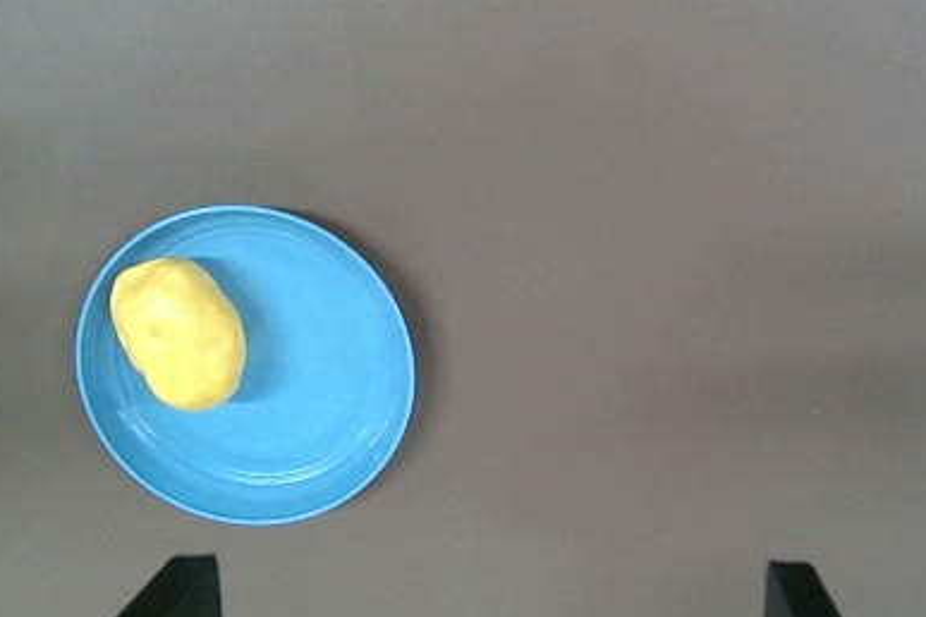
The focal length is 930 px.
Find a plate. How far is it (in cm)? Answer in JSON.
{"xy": [314, 419], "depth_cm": 56.8}
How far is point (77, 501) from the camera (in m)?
0.58
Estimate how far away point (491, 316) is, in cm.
55.7
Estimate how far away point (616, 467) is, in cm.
57.7
